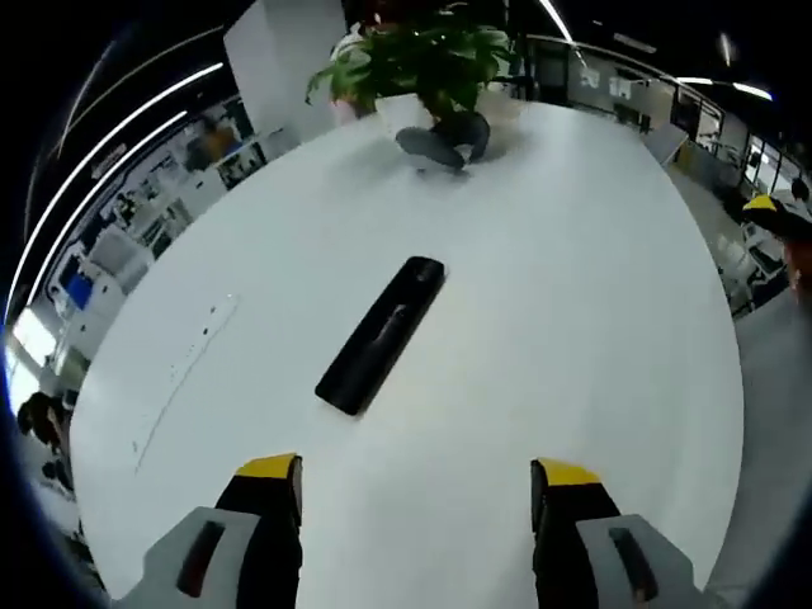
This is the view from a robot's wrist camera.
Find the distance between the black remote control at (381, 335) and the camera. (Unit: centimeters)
20.4
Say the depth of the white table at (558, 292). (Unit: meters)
0.217
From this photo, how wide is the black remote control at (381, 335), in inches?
1.6
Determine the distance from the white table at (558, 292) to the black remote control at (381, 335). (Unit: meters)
0.159
